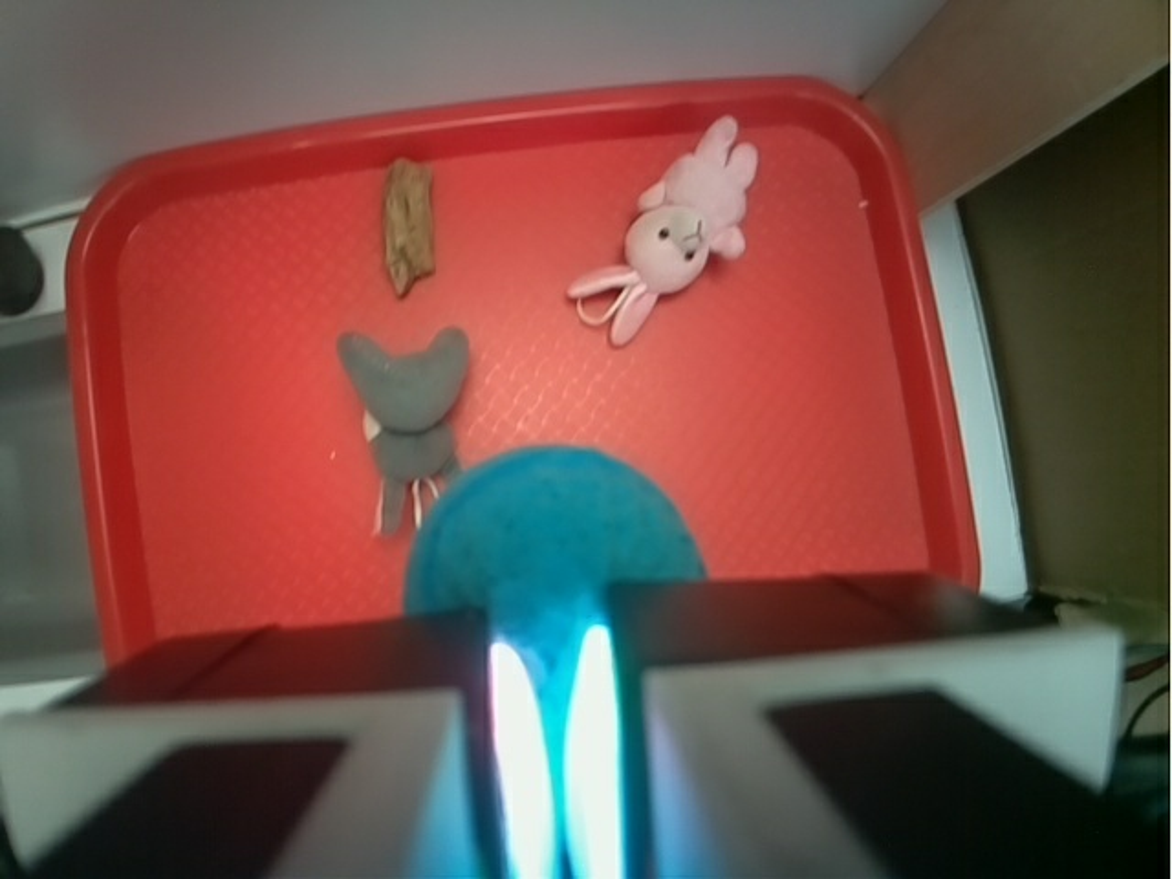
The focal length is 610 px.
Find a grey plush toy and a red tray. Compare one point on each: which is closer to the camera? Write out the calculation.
Grey plush toy: pixel (407, 394), depth ≈ 24.9 cm
Red tray: pixel (790, 458), depth ≈ 30.0 cm
Depths: 24.9 < 30.0
Closer to the camera: grey plush toy
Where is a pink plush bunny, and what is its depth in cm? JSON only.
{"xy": [676, 233], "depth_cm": 27.8}
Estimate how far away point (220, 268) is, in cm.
28.8
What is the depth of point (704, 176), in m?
0.284
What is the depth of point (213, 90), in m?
0.248
